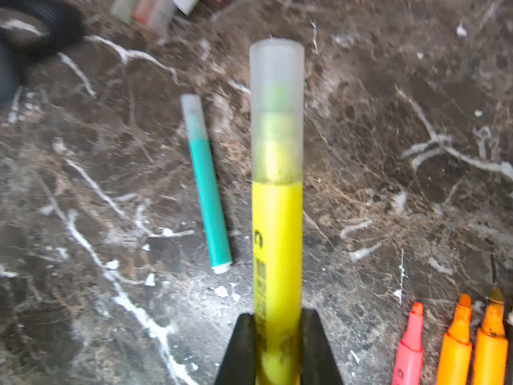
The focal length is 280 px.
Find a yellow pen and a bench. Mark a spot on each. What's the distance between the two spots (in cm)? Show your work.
Yellow pen: at (276, 232), depth: about 7.8 cm
Bench: at (485, 136), depth: about 19.0 cm
Difference in the image plane: about 14.6 cm
Depth difference = 19.0 - 7.8 = 11.2 cm
Straight-line distance = sqrt(difference in the image plane^2 + depth difference^2) = sqrt(14.6^2 + 11.2^2) = 18.4 cm
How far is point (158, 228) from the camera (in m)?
0.237
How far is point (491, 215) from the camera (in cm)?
18.5
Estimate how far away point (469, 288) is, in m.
0.184
